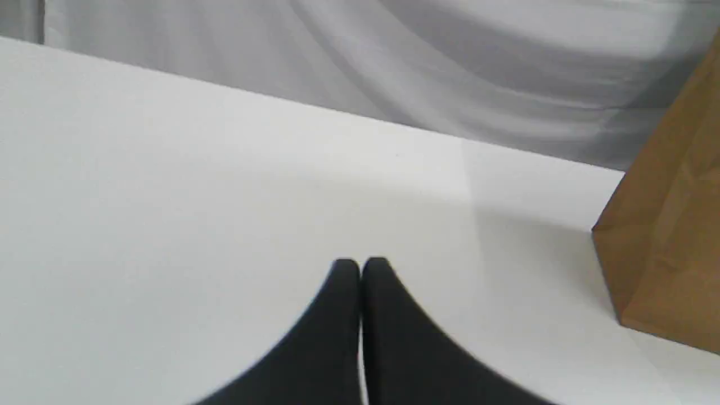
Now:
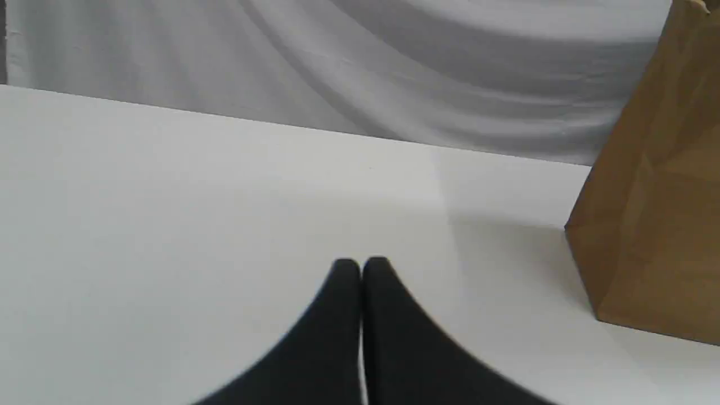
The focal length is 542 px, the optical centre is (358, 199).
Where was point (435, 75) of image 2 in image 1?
[465, 66]
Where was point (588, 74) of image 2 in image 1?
[622, 76]
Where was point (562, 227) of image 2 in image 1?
[590, 229]
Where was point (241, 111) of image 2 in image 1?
[268, 89]
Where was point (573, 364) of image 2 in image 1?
[594, 367]
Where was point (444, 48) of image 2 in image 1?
[477, 39]
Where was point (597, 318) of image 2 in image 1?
[620, 323]
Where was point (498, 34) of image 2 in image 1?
[534, 29]
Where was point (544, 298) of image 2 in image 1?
[567, 299]
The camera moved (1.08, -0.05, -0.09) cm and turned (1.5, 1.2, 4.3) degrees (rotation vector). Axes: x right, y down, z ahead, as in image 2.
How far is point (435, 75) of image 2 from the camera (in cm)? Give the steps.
Same point in image 1: (465, 66)
Lens distortion: small
Corrected for the turn = (465, 66) rotated by (-1.5, -1.2, -4.3) degrees = (443, 74)
Disparity in x = 443 − 435 = 8 px, too small to triangulate
Depth by eye ≈ 65.0 cm
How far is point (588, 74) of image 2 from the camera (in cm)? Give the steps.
Same point in image 1: (622, 76)
Lens distortion: small
Corrected for the turn = (622, 76) rotated by (-1.5, -1.2, -4.3) degrees = (597, 73)
Disparity in x = 597 − 588 = 9 px, too small to triangulate
Depth by eye ≈ 63.2 cm
